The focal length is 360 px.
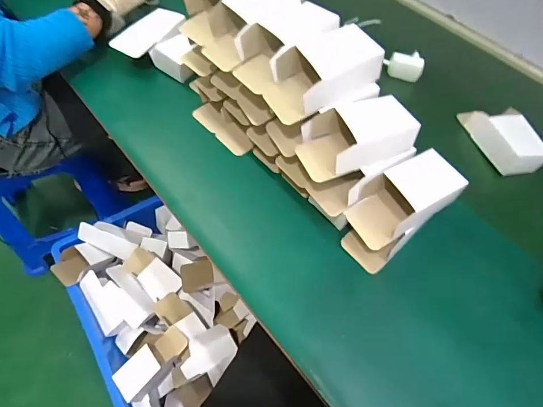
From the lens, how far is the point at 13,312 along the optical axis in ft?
3.982

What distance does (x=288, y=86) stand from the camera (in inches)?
18.48

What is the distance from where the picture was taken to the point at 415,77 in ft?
2.268

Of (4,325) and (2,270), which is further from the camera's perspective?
(2,270)

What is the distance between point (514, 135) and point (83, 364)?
1192mm

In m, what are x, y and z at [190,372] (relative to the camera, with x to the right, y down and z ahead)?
(-0.161, 0.337, 0.719)

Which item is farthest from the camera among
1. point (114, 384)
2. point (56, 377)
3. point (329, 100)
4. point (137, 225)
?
point (56, 377)

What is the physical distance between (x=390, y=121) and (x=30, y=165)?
2.621 feet

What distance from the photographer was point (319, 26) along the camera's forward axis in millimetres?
463

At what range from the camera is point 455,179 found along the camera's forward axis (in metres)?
0.456

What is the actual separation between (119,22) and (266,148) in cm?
41.2

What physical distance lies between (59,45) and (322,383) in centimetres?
64.8

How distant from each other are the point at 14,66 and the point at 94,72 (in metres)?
0.129

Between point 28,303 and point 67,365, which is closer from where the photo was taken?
point 67,365

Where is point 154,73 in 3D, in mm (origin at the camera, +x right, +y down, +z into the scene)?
(-216, -240, 662)

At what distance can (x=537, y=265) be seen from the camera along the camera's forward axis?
1.658 ft

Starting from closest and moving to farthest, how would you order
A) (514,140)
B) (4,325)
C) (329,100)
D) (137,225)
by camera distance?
1. (329,100)
2. (514,140)
3. (137,225)
4. (4,325)

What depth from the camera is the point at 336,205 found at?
1.549 ft

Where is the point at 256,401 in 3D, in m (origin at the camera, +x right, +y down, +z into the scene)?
(-0.020, 0.261, 0.474)

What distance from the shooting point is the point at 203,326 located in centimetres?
79.1

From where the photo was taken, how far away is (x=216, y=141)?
58.7 centimetres

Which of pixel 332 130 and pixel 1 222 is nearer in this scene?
pixel 332 130

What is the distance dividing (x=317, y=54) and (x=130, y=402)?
0.708m
